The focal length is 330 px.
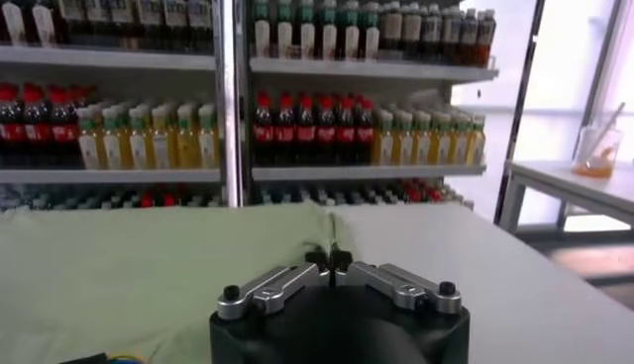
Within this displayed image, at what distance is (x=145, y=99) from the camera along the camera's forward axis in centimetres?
129.9

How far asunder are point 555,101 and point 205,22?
1994mm

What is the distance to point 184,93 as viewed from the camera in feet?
4.394

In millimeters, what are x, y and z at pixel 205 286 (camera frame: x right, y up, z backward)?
(-133, -116, -378)

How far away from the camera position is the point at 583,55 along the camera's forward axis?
188.3 cm

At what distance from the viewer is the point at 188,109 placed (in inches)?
41.95

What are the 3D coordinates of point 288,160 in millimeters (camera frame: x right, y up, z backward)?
(-113, 89, -1155)

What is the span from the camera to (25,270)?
39.3cm

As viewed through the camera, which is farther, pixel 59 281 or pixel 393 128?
pixel 393 128

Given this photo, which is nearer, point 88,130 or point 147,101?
point 88,130

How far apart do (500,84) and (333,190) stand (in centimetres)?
114.4

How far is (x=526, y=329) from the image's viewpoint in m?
0.330

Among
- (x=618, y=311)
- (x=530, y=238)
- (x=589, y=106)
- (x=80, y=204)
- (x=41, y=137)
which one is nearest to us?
(x=618, y=311)

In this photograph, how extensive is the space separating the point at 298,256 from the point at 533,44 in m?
1.092

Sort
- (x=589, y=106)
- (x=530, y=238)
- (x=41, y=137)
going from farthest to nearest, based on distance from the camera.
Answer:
1. (x=530, y=238)
2. (x=589, y=106)
3. (x=41, y=137)

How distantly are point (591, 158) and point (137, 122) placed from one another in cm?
138.1

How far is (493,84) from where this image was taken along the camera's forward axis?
5.753 ft

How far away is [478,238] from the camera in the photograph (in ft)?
1.715

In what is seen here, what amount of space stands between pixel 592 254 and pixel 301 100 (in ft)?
7.033

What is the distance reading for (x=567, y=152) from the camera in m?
2.075

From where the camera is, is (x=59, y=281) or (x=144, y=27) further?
(x=144, y=27)

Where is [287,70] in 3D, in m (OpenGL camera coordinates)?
(-0.108, 0.373, -1.062)

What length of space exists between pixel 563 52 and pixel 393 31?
1.381 m
